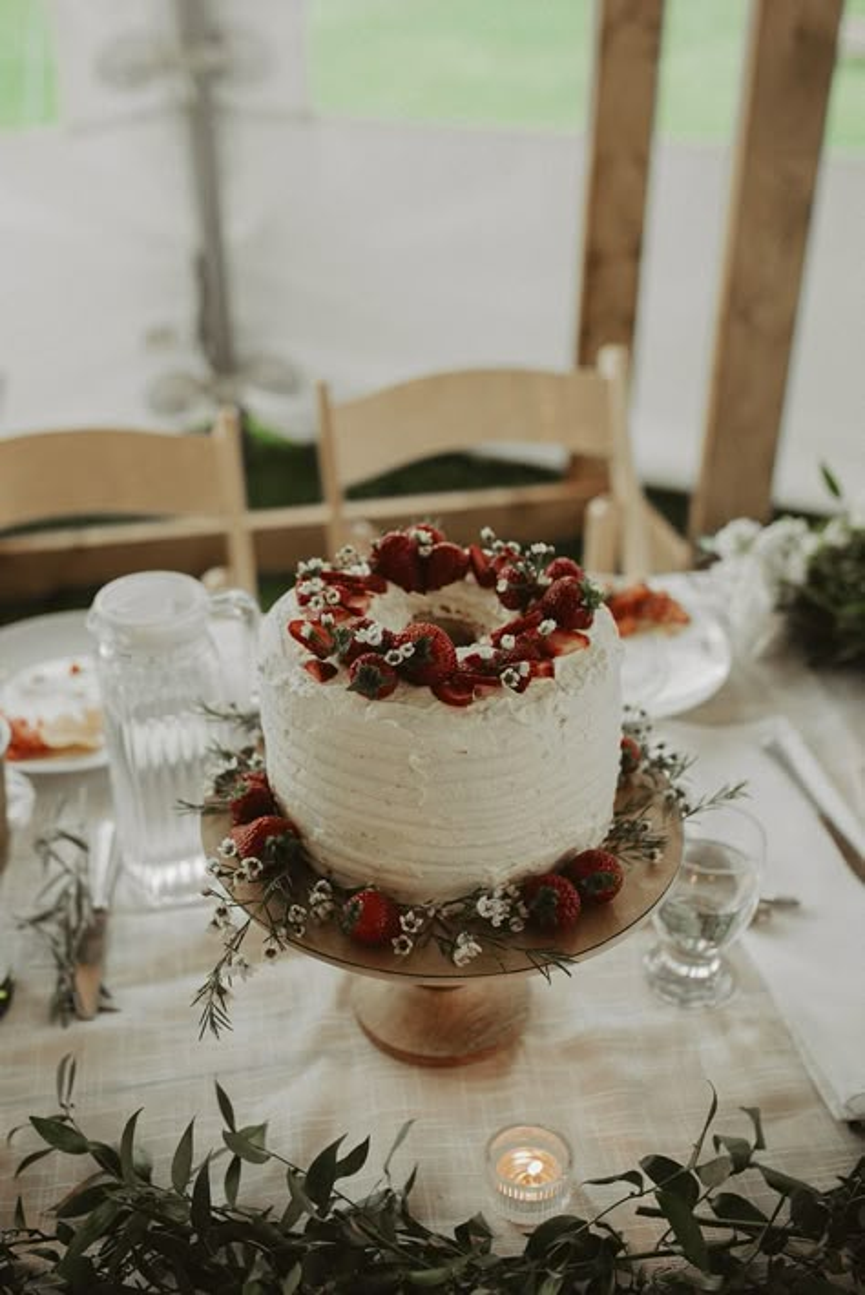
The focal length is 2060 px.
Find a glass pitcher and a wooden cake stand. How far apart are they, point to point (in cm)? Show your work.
Glass pitcher: pixel (161, 717), depth ≈ 138.7 cm
Wooden cake stand: pixel (477, 989), depth ≈ 132.1 cm
Difference in the image plane ≈ 27.2 cm
Depth difference = 138.7 − 132.1 = 6.6 cm
Straight-line distance = √(difference in the image plane² + depth difference²) = √(27.2² + 6.6²) = 28.0 cm
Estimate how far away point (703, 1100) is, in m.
1.256
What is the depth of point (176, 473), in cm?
181.7
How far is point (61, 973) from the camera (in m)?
1.333
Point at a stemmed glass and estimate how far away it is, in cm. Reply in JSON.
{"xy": [707, 909], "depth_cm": 132.1}
